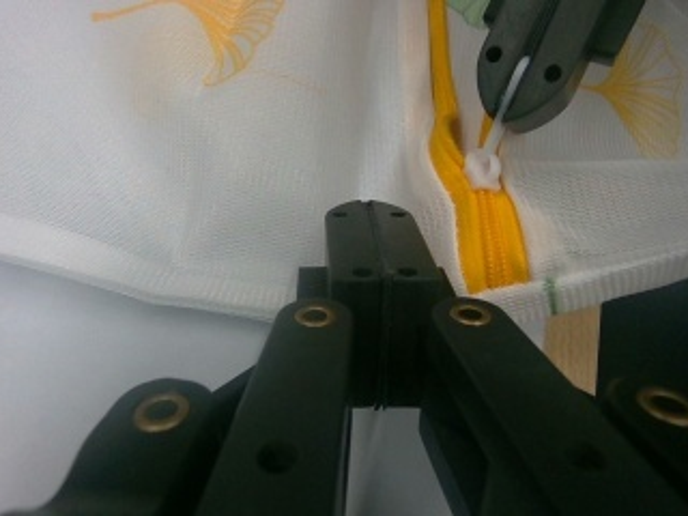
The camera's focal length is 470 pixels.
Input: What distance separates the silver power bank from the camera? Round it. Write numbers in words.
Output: silver power bank not found
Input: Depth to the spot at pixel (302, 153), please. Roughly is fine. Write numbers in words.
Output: one hundred thirteen millimetres
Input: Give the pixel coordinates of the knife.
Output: no knife in this image
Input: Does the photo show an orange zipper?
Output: yes
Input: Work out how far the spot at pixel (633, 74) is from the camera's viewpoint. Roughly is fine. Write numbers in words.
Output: one hundred thirty-two millimetres
